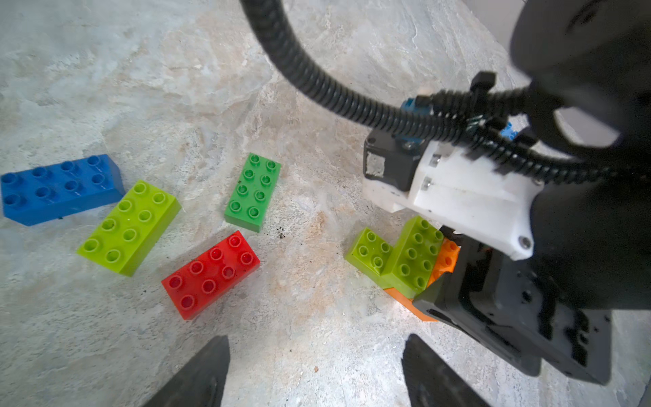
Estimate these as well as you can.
> If the blue brick at (58, 188) is the target, which direction of camera turn would worsen the aim, right or left?
Right
> Would the lime brick at (127, 227) have to shift right in the image to move horizontally toward the green brick at (252, 192)?
Yes
> If a reach ended at the red brick at (211, 274) instead of the blue brick at (58, 188), which way must the arm go to fix it, left or right?
Left
> To help a person at the camera spot the lime brick at (127, 227), should I tell them it's left or right of the green brick at (252, 192)?
Left
> Which way should the red brick at (211, 274) slide to get farther from the centre of the photo, right or left?
Left
